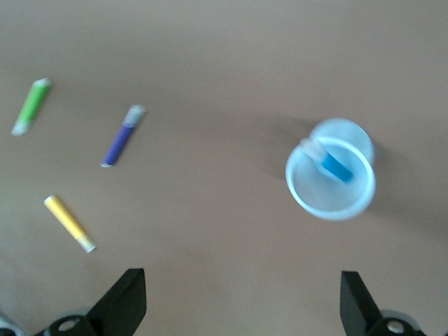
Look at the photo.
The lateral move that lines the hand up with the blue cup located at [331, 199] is 8.6 cm to the right.
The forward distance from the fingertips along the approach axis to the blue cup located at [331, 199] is 22.3 cm.
